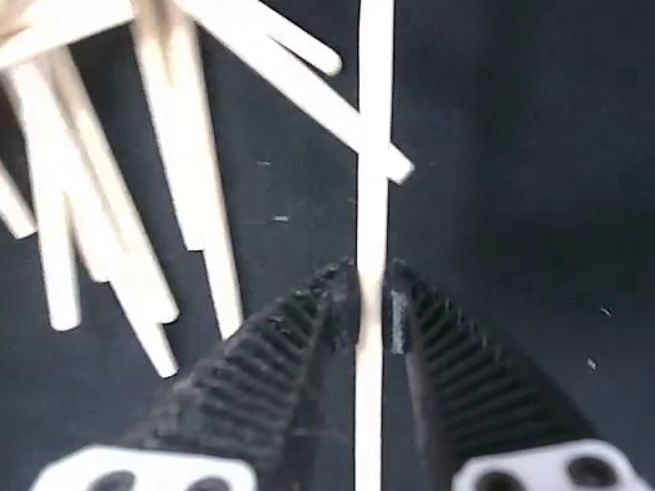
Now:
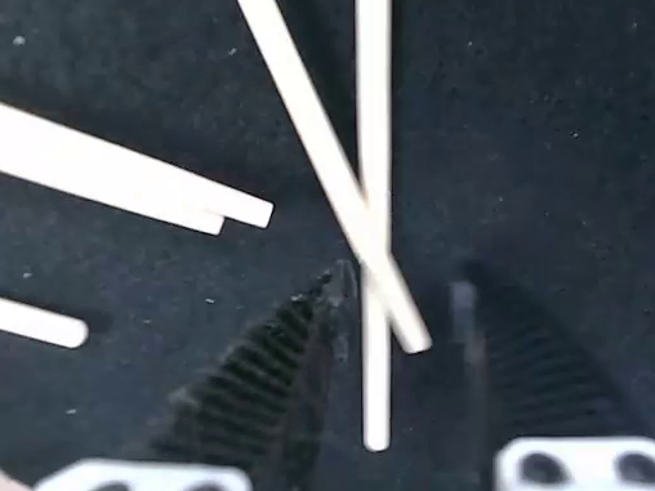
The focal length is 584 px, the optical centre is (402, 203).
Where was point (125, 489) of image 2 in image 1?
on the gripper
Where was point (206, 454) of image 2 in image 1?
on the gripper
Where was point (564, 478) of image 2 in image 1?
on the gripper
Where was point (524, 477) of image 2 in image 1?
on the gripper
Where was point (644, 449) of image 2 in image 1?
on the gripper
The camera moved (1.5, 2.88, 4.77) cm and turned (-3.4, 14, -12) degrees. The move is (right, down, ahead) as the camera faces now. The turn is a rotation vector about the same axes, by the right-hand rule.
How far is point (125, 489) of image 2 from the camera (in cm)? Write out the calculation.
In image 1: it moves with the camera, so can't triangulate
Depth by eye ~ 7.3 cm
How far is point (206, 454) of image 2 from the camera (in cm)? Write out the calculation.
In image 1: it moves with the camera, so can't triangulate
Depth by eye ~ 8.2 cm
